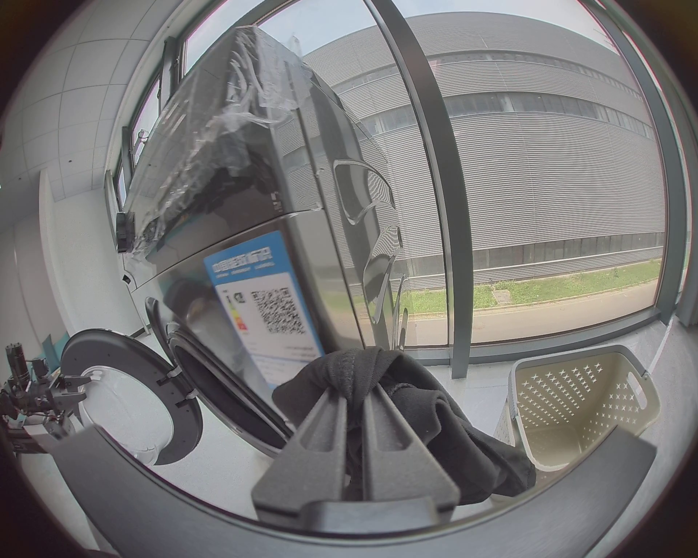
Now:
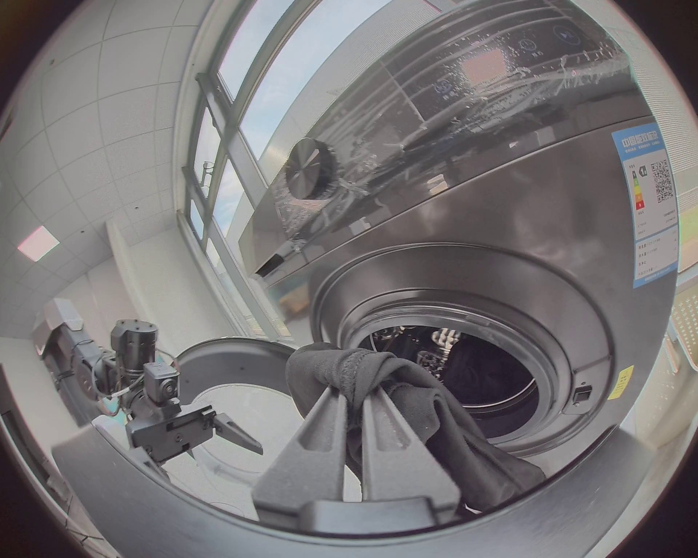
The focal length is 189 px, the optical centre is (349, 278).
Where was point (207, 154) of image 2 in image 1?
[146, 123]
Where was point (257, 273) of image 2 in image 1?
[125, 280]
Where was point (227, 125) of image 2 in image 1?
[171, 99]
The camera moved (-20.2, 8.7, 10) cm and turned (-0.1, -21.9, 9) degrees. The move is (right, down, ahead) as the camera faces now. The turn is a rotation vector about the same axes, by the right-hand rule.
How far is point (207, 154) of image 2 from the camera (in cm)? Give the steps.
Match in image 1: (146, 123)
Lens distortion: too large to triangulate
Depth ≈ 156.6 cm
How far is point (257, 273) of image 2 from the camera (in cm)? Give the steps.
Match in image 1: (125, 280)
Lens distortion: too large to triangulate
Depth ≈ 34.8 cm
